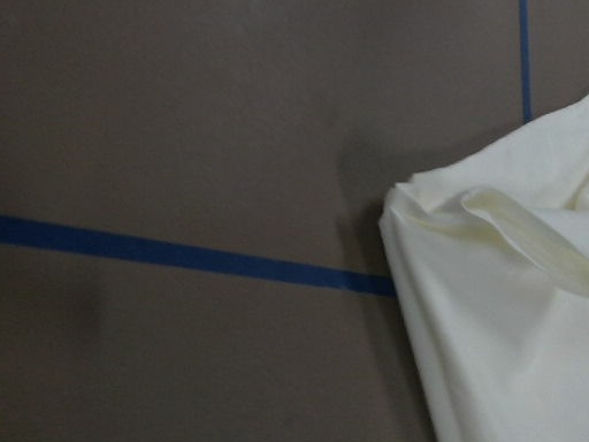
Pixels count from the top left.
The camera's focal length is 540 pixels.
Would you say the spot at pixel 119,294 or the spot at pixel 228,93 is farther from the camera?
the spot at pixel 228,93

How much distance lies between the spot at pixel 452,393 and the spot at pixel 211,286, point to point? No need to be exact.
15 cm

Is the spot at pixel 128,229 more distant from the camera than 50 cm? True or false?
false

How much further from the camera does the spot at pixel 544,408 appear to be than the spot at pixel 211,286? No need to be exact.
9 cm

how far between the spot at pixel 119,294 and the spot at pixel 228,93
No need to be exact.
11 cm

From this vantage point, how far off is the spot at pixel 354,322? No need to be exact.
28 cm

